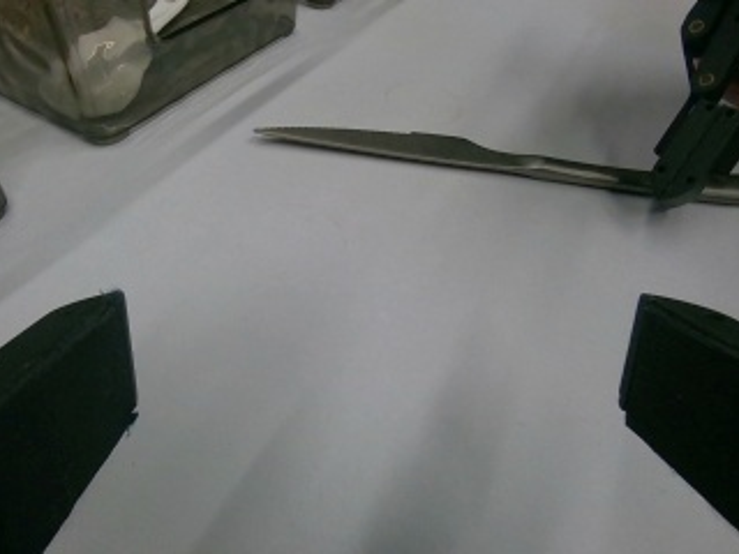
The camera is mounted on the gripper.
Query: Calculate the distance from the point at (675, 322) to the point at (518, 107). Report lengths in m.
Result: 0.223 meters
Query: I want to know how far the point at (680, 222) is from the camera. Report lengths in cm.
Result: 23.0 centimeters
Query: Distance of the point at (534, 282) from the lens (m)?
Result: 0.193 meters
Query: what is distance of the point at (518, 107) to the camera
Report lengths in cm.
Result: 27.4 centimeters
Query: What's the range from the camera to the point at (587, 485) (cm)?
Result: 14.6 centimeters
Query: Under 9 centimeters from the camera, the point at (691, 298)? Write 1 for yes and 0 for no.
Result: 0
